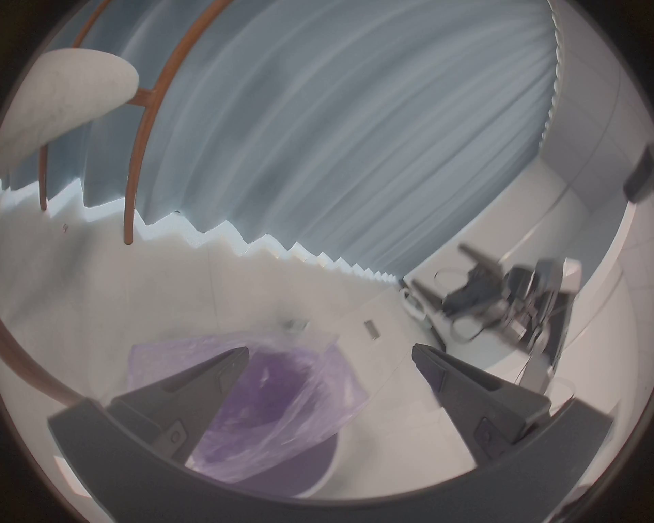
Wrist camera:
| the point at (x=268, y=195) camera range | 54.1 centimeters |
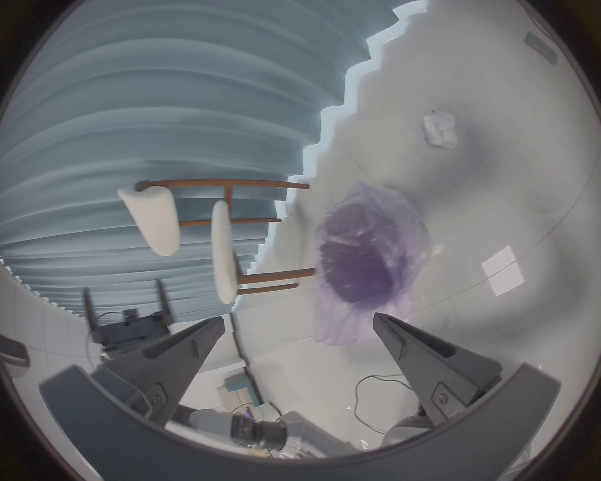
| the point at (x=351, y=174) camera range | 57.4 centimeters |
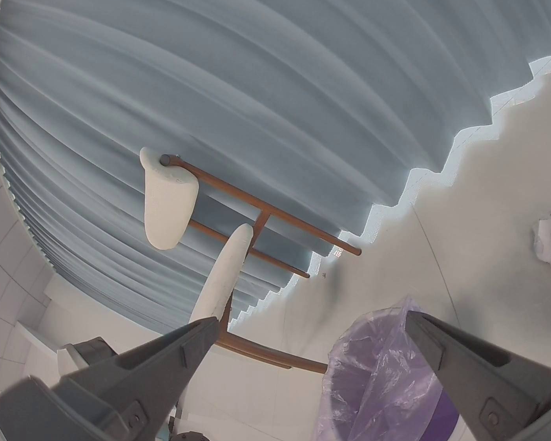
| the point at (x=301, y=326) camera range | 83.3 centimeters |
